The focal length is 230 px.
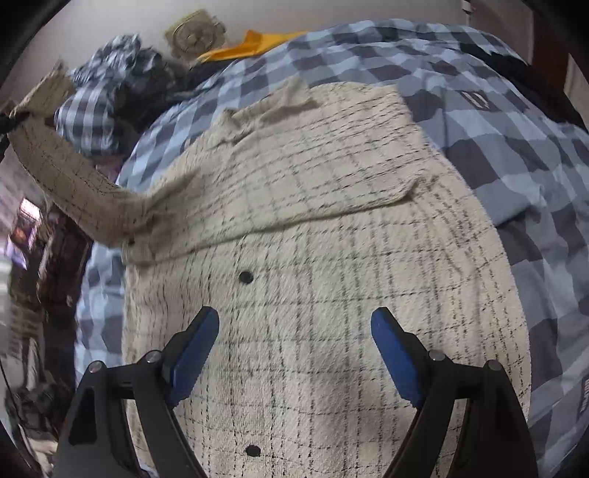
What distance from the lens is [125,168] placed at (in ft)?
1.79

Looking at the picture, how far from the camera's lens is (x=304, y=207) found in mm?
232

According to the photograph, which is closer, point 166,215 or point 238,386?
point 238,386

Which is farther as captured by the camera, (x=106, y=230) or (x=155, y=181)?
(x=155, y=181)

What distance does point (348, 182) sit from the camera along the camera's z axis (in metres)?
0.23

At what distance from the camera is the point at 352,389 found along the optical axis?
0.16m

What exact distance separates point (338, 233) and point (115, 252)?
1.457ft

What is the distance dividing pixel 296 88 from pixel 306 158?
0.630 feet

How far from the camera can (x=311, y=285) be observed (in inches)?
7.91

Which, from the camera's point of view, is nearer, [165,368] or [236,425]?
[165,368]

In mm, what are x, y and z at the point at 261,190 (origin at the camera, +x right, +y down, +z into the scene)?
(-39, -72, 264)

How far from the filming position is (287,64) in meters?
0.44

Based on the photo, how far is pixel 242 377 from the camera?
186 millimetres

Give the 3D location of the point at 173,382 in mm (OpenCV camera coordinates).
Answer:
(-42, 46, 61)

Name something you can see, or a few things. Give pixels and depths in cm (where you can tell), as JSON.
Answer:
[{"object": "cream checked jacket", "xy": [312, 257], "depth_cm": 21.0}, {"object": "blue checked bed", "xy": [515, 129]}]

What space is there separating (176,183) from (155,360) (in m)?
0.34

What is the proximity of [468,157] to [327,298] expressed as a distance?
24.8 cm

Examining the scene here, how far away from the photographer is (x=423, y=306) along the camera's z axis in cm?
16.1
